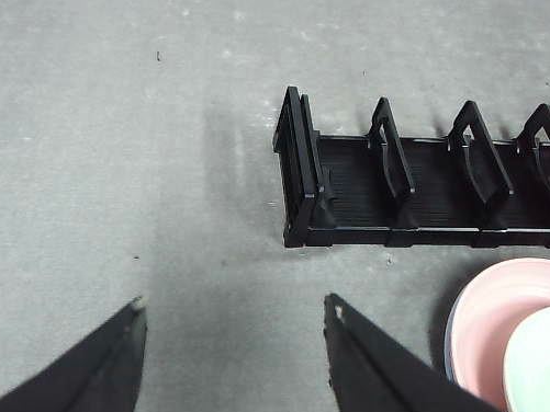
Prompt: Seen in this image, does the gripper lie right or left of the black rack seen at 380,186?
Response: left

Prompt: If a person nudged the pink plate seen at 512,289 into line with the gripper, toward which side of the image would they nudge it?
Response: left

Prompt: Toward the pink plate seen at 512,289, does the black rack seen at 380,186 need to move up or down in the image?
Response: down

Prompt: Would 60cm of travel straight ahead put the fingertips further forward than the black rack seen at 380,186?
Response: yes

